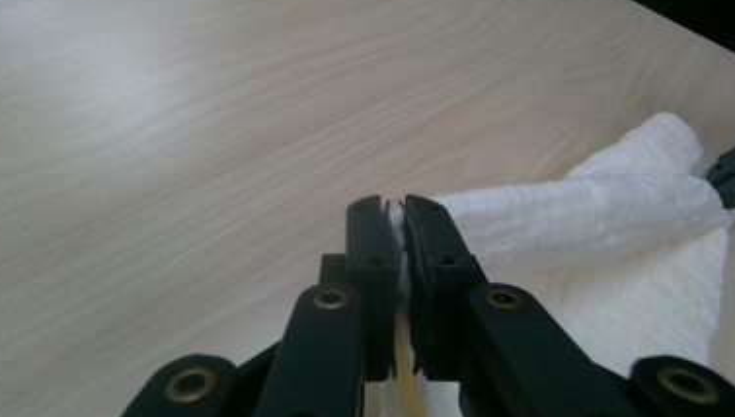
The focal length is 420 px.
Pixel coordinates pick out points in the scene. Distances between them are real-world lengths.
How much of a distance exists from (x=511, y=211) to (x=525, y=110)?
0.434 ft

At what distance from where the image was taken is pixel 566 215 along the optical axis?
0.618ft

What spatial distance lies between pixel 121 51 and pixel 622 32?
432 millimetres

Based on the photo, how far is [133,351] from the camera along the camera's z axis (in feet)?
0.45

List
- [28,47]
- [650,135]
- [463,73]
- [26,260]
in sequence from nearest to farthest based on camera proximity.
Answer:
[26,260] < [28,47] < [650,135] < [463,73]

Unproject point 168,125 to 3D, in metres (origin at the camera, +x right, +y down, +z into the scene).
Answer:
(-0.095, -0.040, 0.199)

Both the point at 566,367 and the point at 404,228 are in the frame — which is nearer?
the point at 566,367

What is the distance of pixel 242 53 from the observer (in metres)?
0.25

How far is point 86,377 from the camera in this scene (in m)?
0.13

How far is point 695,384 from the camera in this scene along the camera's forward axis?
58mm

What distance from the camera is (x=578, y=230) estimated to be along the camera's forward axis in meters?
0.19

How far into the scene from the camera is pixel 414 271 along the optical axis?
0.299 ft

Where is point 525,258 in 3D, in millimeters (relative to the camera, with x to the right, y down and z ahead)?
(69, 22, 188)

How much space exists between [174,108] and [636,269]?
242mm

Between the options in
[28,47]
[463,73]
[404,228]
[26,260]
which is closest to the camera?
[404,228]

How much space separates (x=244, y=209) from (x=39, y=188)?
8.0 centimetres

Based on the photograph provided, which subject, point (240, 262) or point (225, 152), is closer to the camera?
point (240, 262)

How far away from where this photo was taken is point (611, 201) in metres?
0.20

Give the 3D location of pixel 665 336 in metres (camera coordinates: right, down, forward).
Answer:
(0.134, 0.058, 0.194)

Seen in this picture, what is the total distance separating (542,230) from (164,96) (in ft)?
0.63

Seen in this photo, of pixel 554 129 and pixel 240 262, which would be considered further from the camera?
pixel 554 129

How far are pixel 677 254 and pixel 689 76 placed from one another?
24.6 centimetres

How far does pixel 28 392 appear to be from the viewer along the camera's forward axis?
0.12 m
